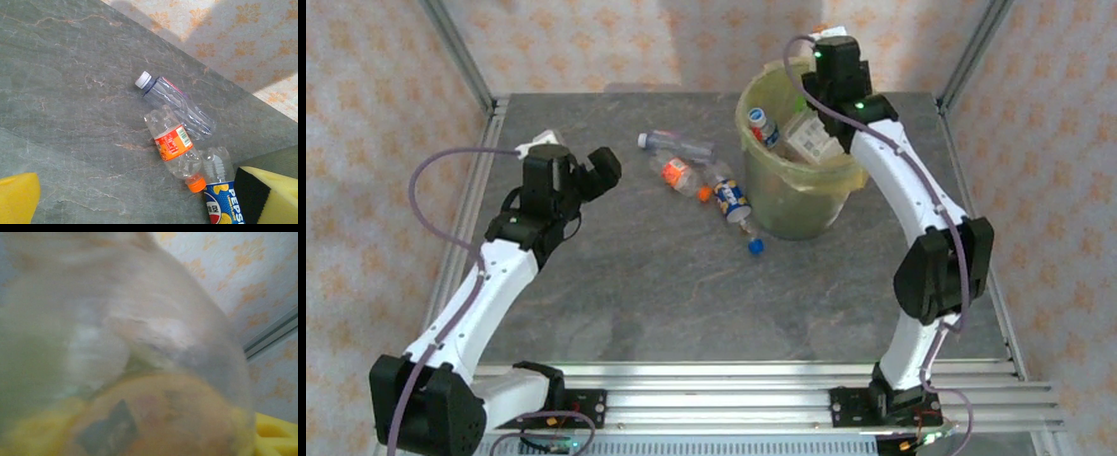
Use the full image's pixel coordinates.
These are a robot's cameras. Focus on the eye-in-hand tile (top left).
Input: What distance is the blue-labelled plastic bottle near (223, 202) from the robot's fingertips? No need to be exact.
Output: 30 centimetres
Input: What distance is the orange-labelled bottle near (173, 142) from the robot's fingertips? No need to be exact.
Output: 24 centimetres
